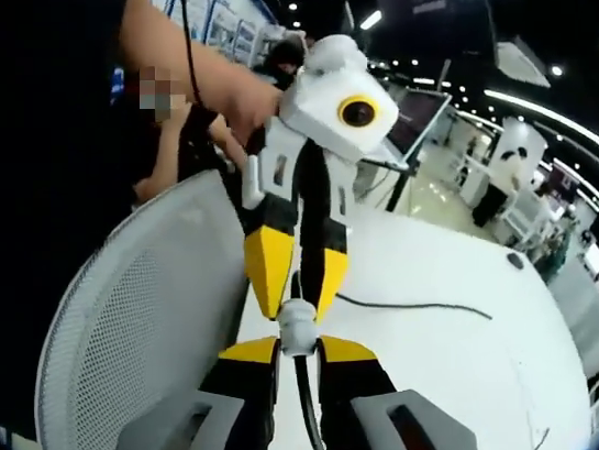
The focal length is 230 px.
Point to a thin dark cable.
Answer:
(307,396)

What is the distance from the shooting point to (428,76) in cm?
402.5

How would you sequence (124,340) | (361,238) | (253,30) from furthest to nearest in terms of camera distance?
(253,30)
(361,238)
(124,340)

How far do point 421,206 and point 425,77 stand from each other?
3745 mm

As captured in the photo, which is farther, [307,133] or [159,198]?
[159,198]

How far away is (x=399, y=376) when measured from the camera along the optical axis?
264 mm

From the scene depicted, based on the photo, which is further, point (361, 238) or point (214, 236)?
point (361, 238)

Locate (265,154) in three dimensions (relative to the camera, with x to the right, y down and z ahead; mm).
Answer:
(-22, -46, 147)

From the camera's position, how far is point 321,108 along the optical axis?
0.14 meters

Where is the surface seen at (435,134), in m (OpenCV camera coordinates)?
(3.390, -2.211, 4.729)

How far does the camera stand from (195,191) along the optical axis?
0.27 m

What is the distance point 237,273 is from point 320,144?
0.25 m

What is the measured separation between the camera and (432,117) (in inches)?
19.16

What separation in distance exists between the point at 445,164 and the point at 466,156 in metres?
0.90

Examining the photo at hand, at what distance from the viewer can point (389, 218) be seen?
2.073 ft

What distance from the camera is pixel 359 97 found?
12.9 cm

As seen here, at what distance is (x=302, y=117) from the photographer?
0.15 m

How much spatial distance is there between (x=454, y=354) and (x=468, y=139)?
5831 millimetres
